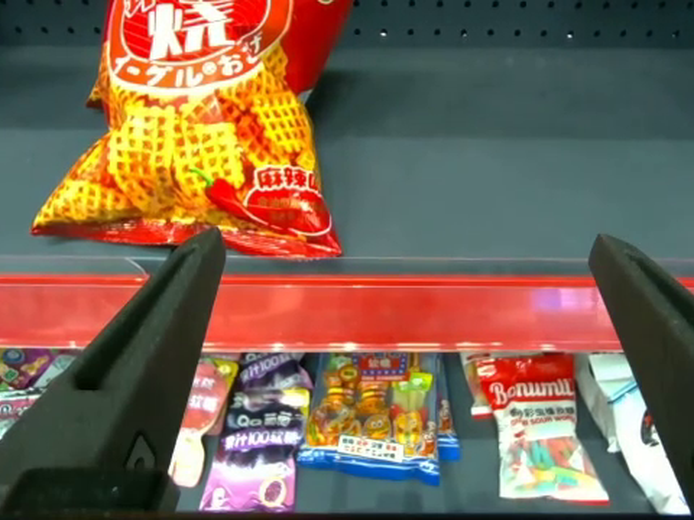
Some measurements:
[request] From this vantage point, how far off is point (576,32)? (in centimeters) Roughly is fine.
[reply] 43 centimeters
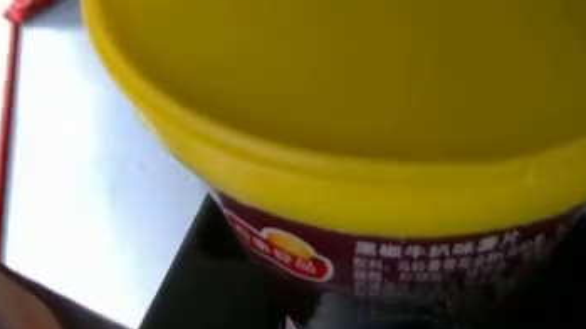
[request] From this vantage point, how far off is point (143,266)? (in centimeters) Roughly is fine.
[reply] 29 centimeters
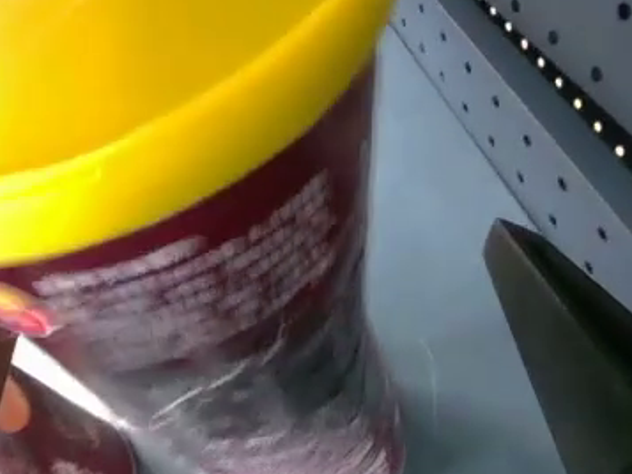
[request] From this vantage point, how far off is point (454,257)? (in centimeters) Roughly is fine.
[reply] 26 centimeters
